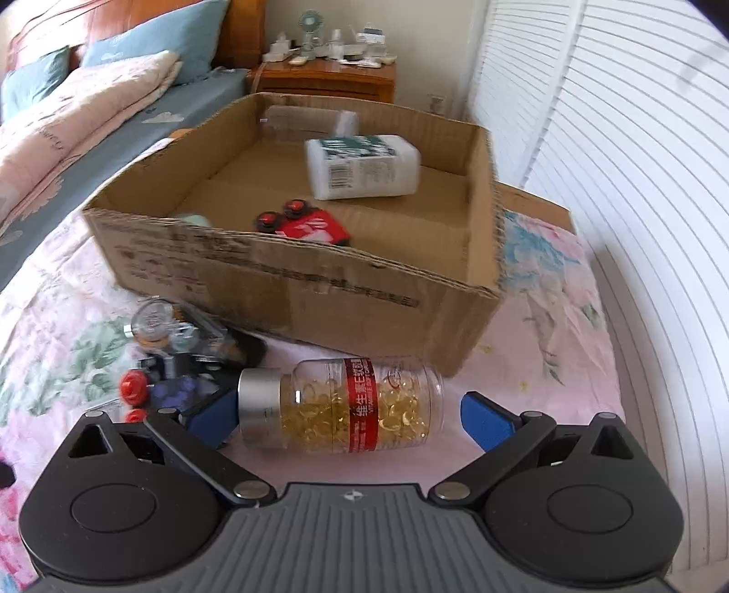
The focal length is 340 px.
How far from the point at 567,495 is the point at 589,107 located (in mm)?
599

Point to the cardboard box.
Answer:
[296, 283]

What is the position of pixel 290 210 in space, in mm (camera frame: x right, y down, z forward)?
(-39, -68, 212)

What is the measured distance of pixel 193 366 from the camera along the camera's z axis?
15.1 centimetres

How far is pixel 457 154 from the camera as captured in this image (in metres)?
0.31

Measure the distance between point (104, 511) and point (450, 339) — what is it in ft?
0.50

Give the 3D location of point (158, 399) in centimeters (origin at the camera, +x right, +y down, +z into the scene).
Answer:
(-9.1, 4.0, 14.0)

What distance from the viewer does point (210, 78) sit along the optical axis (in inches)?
33.58

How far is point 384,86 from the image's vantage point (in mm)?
860

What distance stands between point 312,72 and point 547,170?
0.74 meters

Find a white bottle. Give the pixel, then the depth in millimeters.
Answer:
(365,167), 242 millimeters

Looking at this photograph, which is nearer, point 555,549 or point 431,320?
point 555,549

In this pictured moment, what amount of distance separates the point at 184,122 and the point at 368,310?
0.80 metres

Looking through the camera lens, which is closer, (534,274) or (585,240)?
(534,274)

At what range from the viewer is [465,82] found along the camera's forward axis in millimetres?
1085

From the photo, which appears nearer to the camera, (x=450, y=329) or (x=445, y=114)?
(x=450, y=329)

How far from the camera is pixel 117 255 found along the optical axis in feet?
0.60

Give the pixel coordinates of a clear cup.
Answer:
[300, 116]

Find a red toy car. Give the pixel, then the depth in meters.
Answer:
(305, 223), 0.206 meters

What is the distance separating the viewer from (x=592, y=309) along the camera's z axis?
23.9 cm

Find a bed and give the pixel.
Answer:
(91, 105)

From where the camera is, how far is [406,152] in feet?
0.81
